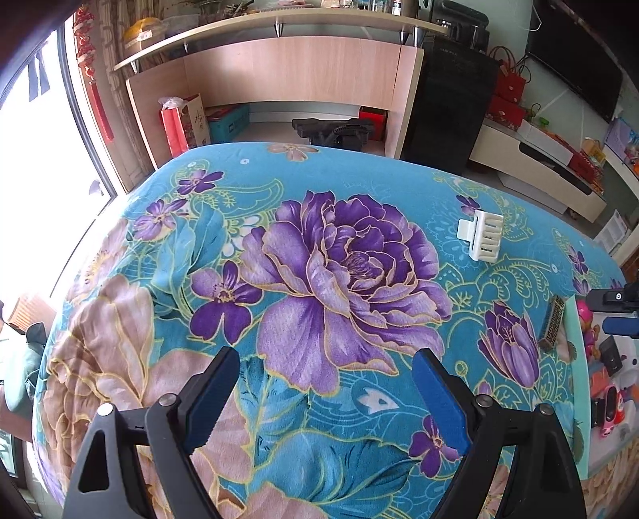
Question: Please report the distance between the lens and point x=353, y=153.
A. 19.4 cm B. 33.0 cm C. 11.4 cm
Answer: B

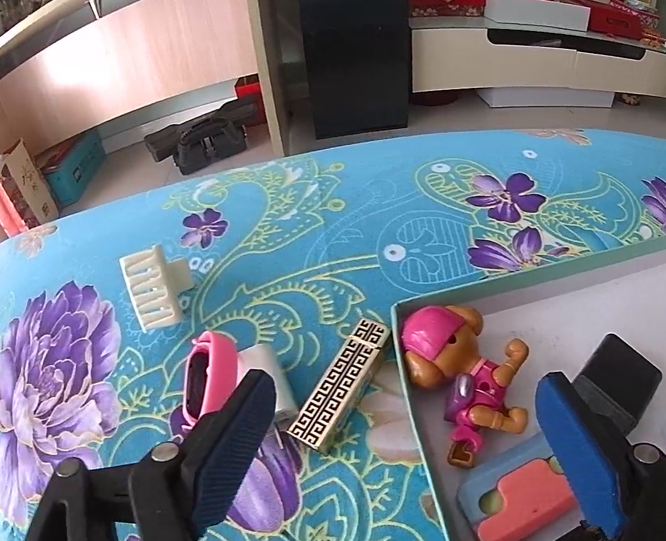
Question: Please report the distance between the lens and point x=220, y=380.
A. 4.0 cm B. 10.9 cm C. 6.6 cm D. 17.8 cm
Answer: D

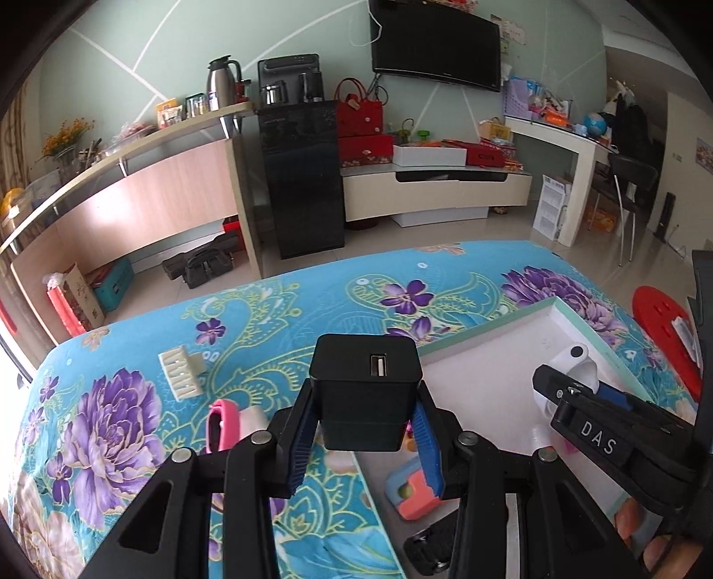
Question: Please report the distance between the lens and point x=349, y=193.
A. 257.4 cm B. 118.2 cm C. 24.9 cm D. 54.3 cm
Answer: B

